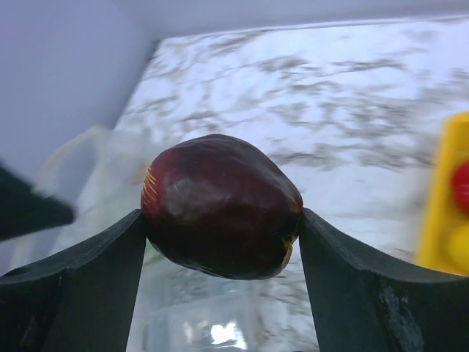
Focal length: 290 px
1. 14 cm wide hole, the dark maroon fruit pass or not
Format: JSON
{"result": true}
2. In this picture, how far from the camera is the dark maroon fruit in cm? No need to be exact. Format: JSON
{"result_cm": 12}
